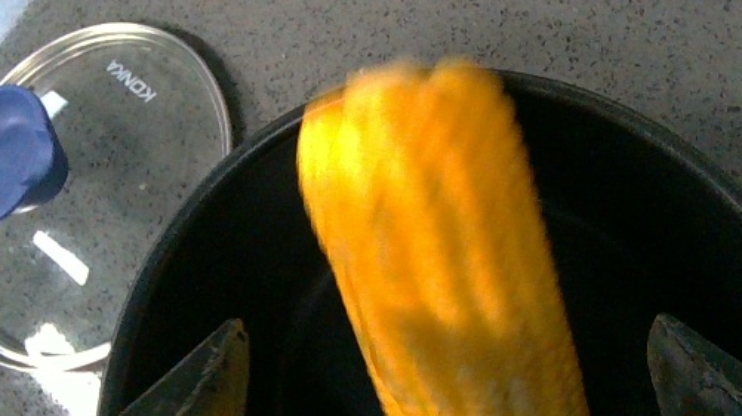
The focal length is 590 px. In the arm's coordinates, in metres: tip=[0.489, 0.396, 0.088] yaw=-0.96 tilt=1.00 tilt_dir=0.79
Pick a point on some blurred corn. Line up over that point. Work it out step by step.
Blurred corn: at (456, 341)
Where the gripper would land: (467, 363)
Offset right in the picture ~ -0.002 m
Offset up in the picture ~ 0.005 m
Picture right, in the arm's axes = (cos(yaw), sin(yaw)) = (cos(-0.96), sin(-0.96)) = (0.574, -0.819)
Picture up, in the arm's axes = (-sin(yaw), cos(yaw)) = (0.819, 0.574)
Move = offset right * picture right + offset up * picture up = -0.002 * (0.574, -0.819) + 0.005 * (0.819, 0.574) = (0.003, 0.005) m
Goal = tip + move = (0.489, 0.396) + (0.003, 0.005) = (0.492, 0.401) m
Distance to move = sqrt(0.003**2 + 0.005**2) = 0.006 m
Lined up already (within 0.02 m)? 0.006 < 0.02, so yes
